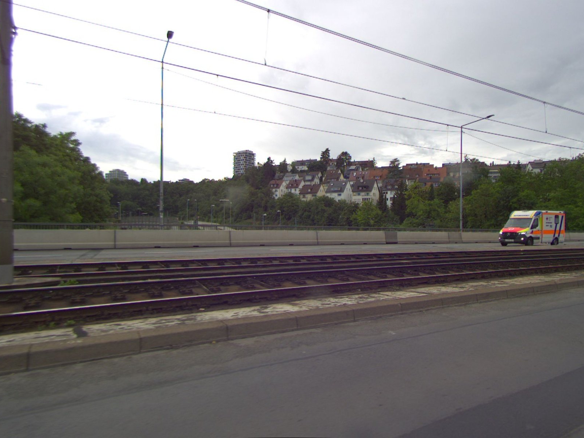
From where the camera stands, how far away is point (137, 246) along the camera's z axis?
18101 mm

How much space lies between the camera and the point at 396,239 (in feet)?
89.6

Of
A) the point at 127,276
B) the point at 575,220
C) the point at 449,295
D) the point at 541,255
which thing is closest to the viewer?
the point at 449,295

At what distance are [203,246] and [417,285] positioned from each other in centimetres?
1254

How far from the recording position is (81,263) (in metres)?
10.1

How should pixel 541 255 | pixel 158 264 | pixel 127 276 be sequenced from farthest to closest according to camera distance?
pixel 541 255 > pixel 158 264 > pixel 127 276

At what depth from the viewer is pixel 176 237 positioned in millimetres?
19397

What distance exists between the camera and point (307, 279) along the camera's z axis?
899 centimetres

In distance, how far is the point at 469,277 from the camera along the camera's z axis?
10036 mm

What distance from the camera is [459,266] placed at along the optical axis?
39.9 feet

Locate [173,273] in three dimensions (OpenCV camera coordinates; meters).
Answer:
(-2.85, 1.26, 8.60)

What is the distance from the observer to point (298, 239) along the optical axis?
23.1 metres

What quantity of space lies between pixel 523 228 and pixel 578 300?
22931 mm

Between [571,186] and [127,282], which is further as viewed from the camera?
[571,186]

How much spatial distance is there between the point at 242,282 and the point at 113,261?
4766 millimetres

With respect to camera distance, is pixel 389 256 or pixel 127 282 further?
pixel 389 256

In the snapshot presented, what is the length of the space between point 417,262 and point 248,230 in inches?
440

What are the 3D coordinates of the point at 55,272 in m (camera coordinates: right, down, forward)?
(-5.61, 1.23, 8.50)

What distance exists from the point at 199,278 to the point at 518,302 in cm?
644

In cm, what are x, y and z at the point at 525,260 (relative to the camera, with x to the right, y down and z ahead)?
(921, 159, 1417)

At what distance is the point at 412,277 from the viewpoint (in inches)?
365

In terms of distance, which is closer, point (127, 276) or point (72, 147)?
point (127, 276)

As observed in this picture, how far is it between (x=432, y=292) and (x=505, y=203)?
233 feet
